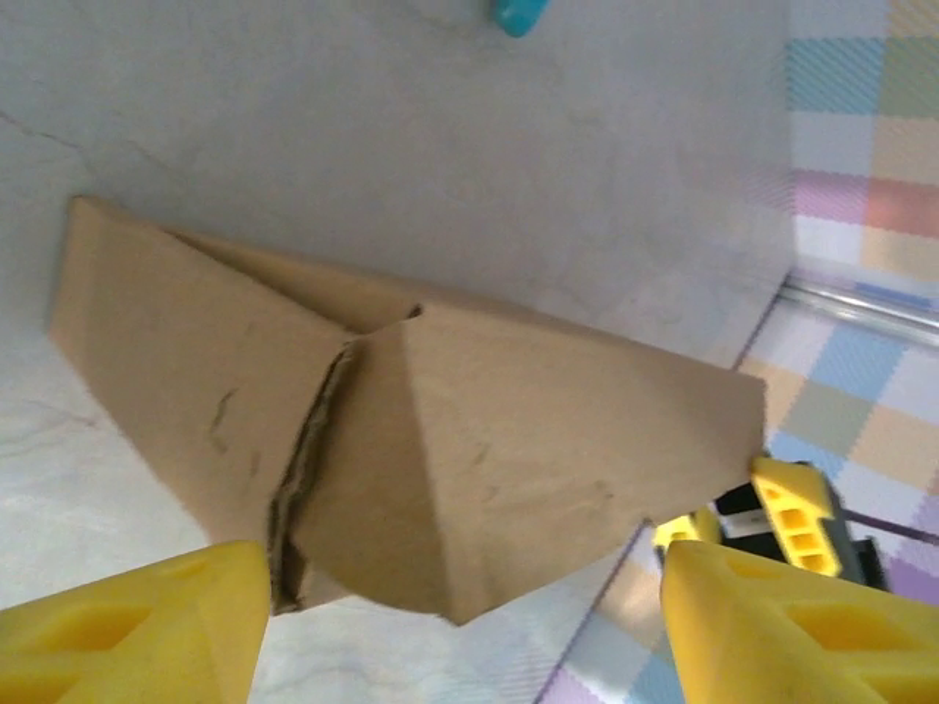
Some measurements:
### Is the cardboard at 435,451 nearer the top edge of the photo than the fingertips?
Yes.

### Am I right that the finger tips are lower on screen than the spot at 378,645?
No.

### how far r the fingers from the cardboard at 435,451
Roughly 0.8 in.

